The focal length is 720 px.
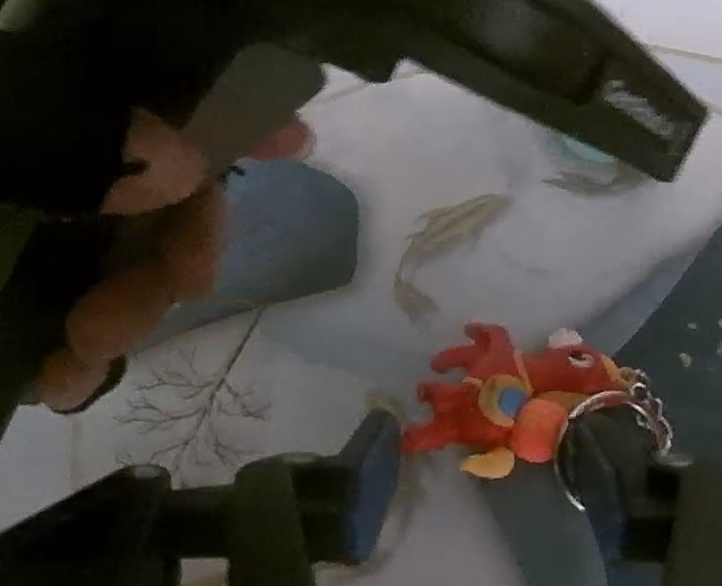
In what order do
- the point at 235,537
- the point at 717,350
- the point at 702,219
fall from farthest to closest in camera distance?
the point at 702,219, the point at 717,350, the point at 235,537

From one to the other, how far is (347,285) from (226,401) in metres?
0.049

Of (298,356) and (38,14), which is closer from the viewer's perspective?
(38,14)

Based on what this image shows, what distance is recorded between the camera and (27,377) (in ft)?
0.437

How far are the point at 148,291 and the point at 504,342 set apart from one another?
0.078 m

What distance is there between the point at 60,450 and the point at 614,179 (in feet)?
0.620

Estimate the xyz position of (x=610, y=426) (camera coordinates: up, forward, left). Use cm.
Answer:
(-2.3, 11.5, -4.1)

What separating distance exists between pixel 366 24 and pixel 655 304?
12.8cm

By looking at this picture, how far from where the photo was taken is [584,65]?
100mm

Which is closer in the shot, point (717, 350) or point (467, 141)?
point (717, 350)

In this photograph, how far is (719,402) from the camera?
0.554 feet

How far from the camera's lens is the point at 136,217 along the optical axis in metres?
0.132

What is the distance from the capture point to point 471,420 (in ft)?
0.474

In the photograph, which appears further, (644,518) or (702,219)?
(702,219)

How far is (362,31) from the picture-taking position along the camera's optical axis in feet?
0.330

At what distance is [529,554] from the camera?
6.24 inches

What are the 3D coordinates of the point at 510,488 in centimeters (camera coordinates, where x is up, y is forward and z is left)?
(-4.8, 16.8, -3.5)

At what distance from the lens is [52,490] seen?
18.9 cm

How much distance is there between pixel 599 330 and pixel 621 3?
158mm

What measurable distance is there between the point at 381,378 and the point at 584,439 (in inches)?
3.18

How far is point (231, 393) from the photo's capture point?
0.647 ft

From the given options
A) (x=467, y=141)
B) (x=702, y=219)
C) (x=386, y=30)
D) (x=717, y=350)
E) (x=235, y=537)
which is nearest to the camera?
(x=235, y=537)

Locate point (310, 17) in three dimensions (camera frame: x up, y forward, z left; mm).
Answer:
(39, 98, 8)
